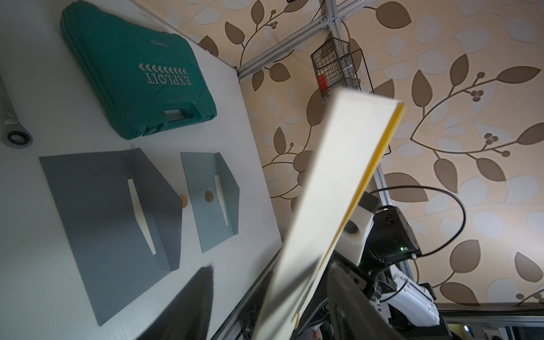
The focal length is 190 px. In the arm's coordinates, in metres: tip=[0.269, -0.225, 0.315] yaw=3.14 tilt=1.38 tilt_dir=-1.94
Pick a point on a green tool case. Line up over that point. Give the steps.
Green tool case: pixel (138, 64)
Where the gripper would land: (271, 276)
Gap right in the image ≈ -0.078 m
Gap up in the image ≈ 0.328 m
Image right, in the arm's axes = (cos(yaw), sin(yaw)) = (cos(3.14), sin(3.14)) = (-1.000, 0.002)
Image up, in the arm's axes = (-sin(yaw), cos(yaw)) = (-0.002, -1.000)
Move = gap right × image right + gap up × image up = -0.078 × (-1.000, 0.002) + 0.328 × (-0.002, -1.000) = (0.077, -0.328) m
Goal = tip + move = (0.269, -0.225) + (0.077, -0.328) = (0.346, -0.553) m
Length of the move = √(0.077² + (-0.328)²) = 0.337 m
Lined up already (within 0.02 m)? 0.337 ≥ 0.02, so no
